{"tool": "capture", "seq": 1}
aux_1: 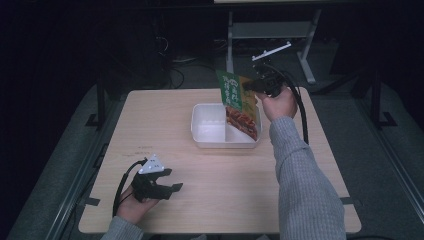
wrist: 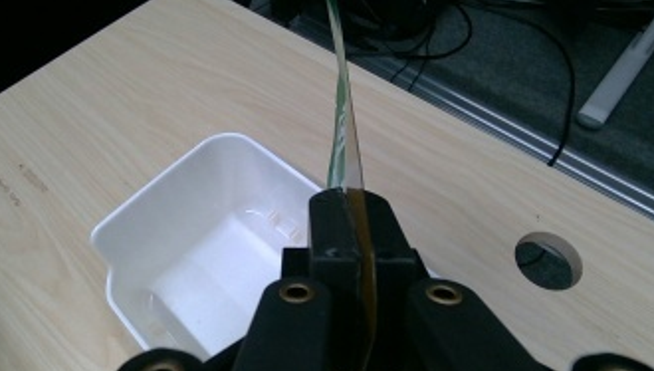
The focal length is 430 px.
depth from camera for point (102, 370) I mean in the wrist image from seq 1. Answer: 0.304 m
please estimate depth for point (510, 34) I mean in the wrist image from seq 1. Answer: 1.470 m
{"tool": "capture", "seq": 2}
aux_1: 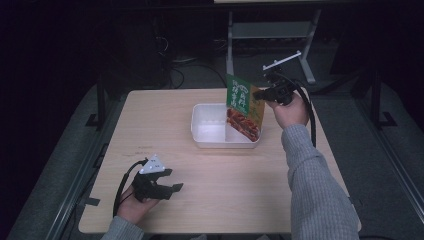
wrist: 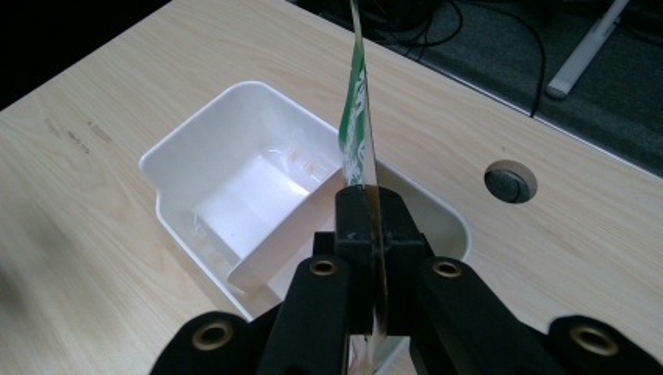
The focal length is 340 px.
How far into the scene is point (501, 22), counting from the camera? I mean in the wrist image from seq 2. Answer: 1.377 m
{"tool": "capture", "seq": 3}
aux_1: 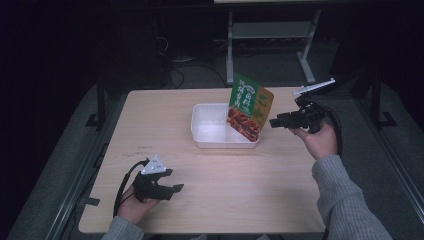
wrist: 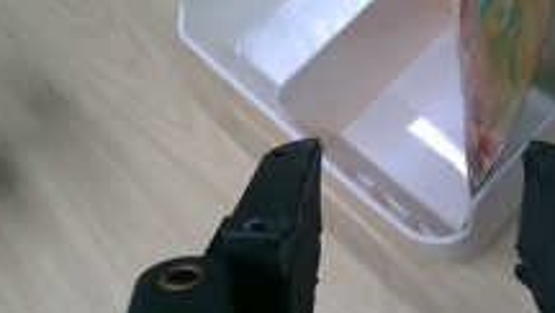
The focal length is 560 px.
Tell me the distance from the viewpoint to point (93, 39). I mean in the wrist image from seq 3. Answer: 0.451 m
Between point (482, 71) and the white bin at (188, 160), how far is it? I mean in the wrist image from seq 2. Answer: 1.263 m
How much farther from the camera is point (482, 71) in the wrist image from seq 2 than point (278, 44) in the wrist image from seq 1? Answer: 0.780 m
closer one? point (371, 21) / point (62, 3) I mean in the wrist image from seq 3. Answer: point (371, 21)
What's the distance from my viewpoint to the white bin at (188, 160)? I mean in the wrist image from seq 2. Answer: 0.300 m
